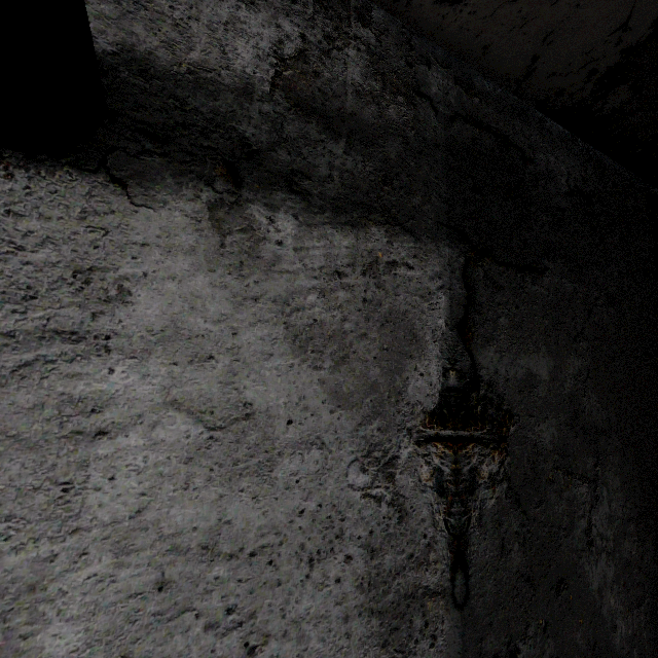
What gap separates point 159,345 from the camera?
138cm

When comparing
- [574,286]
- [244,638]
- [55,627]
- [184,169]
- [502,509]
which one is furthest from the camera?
[574,286]

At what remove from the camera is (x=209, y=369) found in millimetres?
1450

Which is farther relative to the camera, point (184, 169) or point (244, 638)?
point (184, 169)

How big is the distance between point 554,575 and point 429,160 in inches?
113

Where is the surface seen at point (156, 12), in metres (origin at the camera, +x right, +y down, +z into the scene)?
(-0.88, -1.61, 1.68)

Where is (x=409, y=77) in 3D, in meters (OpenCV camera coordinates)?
(0.60, -1.88, 2.46)

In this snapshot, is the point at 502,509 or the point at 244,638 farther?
the point at 502,509

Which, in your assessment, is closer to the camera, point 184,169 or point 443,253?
point 184,169

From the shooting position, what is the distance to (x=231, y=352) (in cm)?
151

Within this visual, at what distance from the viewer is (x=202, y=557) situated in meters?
1.30

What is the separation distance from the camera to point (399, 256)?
2.06 m

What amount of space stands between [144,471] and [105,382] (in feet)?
1.23

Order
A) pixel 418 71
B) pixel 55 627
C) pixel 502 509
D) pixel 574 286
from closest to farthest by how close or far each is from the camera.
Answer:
pixel 55 627, pixel 502 509, pixel 418 71, pixel 574 286

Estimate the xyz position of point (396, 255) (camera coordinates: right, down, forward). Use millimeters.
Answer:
(420, -459, 2053)

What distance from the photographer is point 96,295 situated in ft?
4.34

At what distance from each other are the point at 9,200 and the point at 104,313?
54 centimetres

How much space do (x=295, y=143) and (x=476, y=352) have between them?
1.72 meters

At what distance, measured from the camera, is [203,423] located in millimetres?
1398

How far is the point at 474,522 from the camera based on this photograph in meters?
1.91

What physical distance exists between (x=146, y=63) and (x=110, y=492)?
1.94m

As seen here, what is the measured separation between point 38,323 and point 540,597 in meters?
3.00

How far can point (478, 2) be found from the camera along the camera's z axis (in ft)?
7.89
